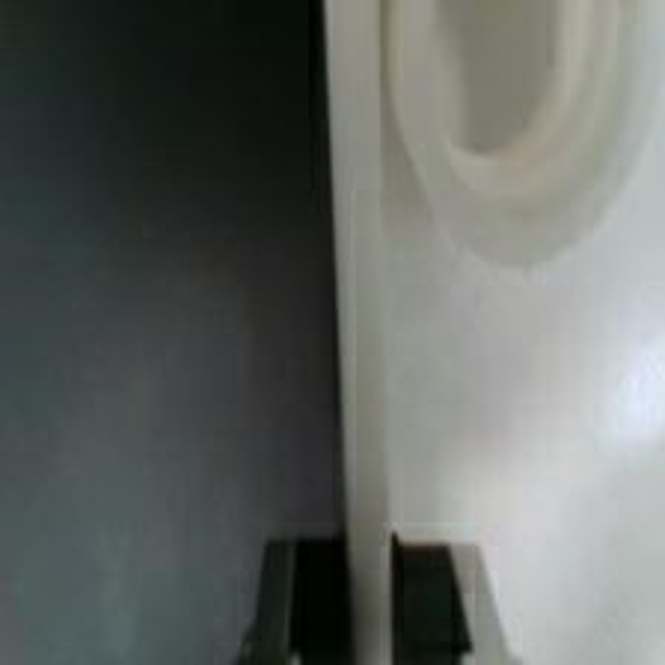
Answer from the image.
Is point <283, 586> or is point <99, 197> the farther one from the camera? Answer: Point <99, 197>
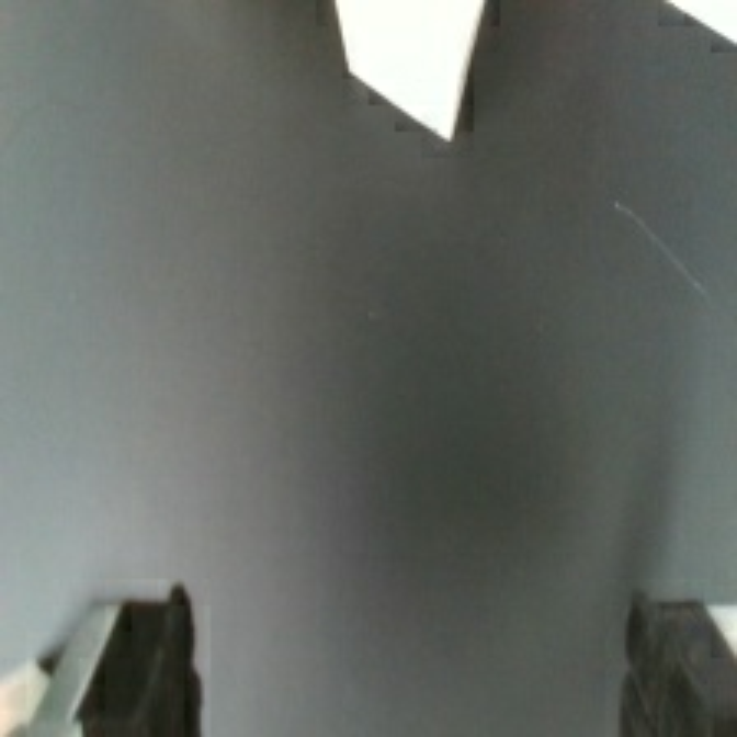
Is point <501, 422> or is point <64, 692> the farther one from the camera? Answer: Point <501, 422>
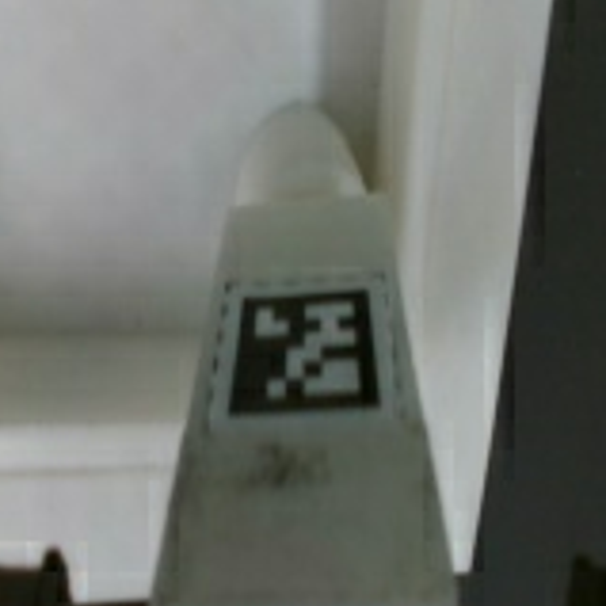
Is point <276, 24> or is point <341, 291> the farther one from the camera? Answer: Point <276, 24>
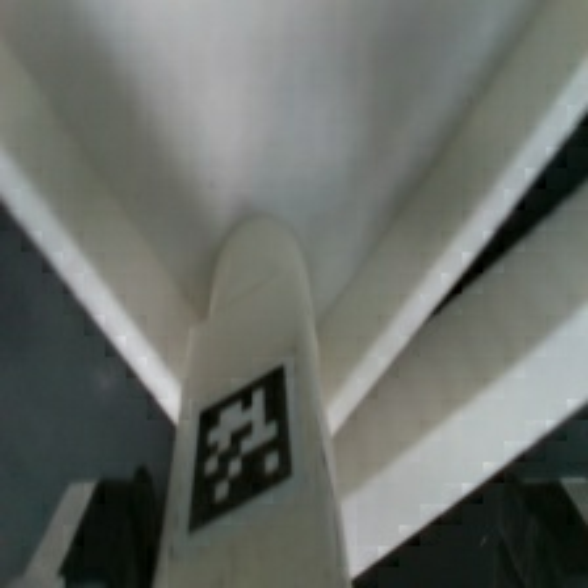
Is point <528, 342> or is point <127, 505> the farther one from the camera? Answer: Point <528, 342>
